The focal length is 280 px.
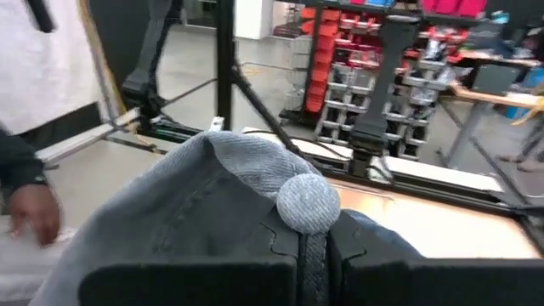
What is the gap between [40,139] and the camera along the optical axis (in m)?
2.011

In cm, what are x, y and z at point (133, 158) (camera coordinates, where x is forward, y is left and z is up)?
(218.8, 111.6, -3.6)

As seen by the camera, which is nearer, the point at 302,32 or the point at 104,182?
the point at 104,182

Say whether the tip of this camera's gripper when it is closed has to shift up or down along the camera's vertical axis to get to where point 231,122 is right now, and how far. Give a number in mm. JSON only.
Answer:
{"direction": "up", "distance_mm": 101}

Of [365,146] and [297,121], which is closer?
[365,146]

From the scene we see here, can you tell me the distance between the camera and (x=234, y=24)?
58.8cm

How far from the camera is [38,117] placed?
196.7 centimetres

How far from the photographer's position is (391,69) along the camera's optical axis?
0.630 meters

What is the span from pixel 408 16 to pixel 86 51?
8.189 ft

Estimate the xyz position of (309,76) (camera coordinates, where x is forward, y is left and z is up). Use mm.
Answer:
(2650, -354, 753)

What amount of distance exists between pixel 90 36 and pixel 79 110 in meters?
0.597

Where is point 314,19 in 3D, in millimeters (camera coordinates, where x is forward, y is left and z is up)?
(2415, -361, 1193)

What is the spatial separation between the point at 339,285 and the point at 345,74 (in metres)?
2.378

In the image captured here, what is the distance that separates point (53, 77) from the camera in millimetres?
2008

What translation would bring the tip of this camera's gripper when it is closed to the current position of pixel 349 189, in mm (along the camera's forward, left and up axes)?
(569, -179, -68)

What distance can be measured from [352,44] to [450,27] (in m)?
0.675

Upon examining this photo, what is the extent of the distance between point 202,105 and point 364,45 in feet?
6.049

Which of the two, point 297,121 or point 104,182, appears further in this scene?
point 297,121

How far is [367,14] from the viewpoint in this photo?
207.7 cm

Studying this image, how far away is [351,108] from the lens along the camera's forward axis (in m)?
2.244

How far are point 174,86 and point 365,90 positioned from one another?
251.4 cm

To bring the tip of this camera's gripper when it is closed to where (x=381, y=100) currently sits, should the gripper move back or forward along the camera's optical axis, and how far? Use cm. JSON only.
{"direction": "forward", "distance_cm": 52.6}

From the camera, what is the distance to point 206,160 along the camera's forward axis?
11.3 cm

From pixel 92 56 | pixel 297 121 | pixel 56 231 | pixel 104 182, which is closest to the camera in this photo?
pixel 56 231

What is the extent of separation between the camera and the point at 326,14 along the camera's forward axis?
7.666 ft

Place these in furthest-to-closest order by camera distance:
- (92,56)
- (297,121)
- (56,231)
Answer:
(297,121)
(92,56)
(56,231)

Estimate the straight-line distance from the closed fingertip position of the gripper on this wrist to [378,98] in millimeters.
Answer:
597
